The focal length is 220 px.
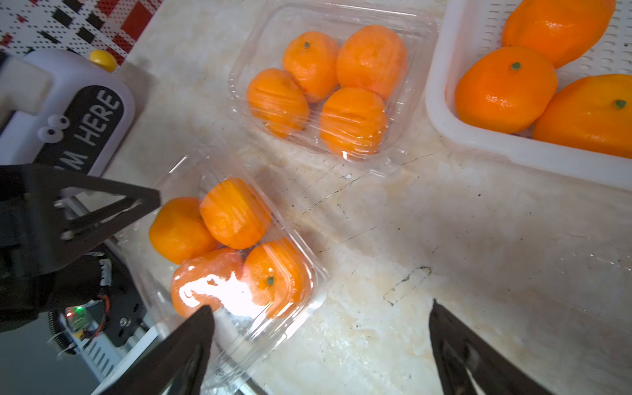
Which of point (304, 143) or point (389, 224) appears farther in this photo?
point (304, 143)

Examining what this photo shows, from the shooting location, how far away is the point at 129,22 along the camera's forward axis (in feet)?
1.51

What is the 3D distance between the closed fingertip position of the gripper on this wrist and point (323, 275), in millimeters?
166

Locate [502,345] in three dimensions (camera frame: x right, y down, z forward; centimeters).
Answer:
(17.3, 13.2, 20.7)

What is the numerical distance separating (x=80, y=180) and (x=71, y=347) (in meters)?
0.29

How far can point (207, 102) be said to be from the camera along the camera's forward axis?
0.36 metres

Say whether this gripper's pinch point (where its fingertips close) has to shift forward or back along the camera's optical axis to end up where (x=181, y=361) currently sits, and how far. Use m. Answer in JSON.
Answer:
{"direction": "back", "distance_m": 0.022}

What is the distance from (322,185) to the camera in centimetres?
28.1

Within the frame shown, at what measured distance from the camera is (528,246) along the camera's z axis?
21.9 cm

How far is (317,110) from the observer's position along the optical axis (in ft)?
0.94

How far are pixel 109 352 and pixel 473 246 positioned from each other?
1.496 ft

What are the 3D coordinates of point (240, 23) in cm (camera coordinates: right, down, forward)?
(-13.2, -27.3, 37.9)

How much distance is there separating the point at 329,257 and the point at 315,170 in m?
0.10

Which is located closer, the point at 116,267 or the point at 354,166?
the point at 354,166

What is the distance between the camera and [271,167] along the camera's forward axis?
0.994ft

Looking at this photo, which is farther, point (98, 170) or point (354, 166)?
point (98, 170)

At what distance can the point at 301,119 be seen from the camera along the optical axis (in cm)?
25.8

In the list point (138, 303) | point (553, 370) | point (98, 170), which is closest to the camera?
point (553, 370)

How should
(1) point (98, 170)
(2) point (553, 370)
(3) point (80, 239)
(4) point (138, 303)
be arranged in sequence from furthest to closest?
(1) point (98, 170), (4) point (138, 303), (2) point (553, 370), (3) point (80, 239)

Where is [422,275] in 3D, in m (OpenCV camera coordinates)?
(0.111, 0.080, 0.234)

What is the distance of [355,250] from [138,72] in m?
0.49

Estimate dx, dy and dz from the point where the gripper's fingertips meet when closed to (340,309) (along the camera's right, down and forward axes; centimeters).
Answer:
(2.5, 6.8, 15.0)

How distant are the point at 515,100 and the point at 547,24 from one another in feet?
0.26

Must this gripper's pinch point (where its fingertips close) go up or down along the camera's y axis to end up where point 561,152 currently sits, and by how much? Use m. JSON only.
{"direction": "up", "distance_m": 0.075}

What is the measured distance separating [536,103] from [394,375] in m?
0.27

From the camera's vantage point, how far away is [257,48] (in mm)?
357

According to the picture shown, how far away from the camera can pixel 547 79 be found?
0.637ft
